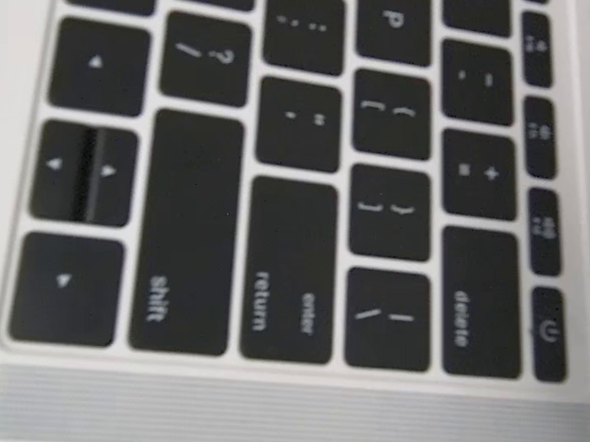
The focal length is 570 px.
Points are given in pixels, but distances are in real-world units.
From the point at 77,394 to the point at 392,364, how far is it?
5.3cm

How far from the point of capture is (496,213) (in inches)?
4.31

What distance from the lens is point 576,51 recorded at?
122 mm

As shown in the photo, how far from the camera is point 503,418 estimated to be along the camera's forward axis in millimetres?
102

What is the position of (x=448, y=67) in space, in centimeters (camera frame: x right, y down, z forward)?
(3.0, -2.8, 11.4)

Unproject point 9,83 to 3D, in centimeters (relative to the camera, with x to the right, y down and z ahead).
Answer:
(-4.9, -2.2, 9.6)

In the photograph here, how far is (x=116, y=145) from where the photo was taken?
9.7 cm

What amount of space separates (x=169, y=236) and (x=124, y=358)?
0.020 meters

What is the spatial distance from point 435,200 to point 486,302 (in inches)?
0.79

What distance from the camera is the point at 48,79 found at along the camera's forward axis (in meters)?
0.097

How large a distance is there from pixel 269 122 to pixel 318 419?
1.95 inches

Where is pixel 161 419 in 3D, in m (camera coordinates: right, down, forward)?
(-0.022, 0.030, 0.090)

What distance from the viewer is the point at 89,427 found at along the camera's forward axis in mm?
88

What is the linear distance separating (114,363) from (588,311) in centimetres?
8.8

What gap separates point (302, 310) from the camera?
97mm

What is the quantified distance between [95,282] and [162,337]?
0.014m

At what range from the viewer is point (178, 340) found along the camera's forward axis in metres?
0.092

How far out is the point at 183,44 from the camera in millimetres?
103
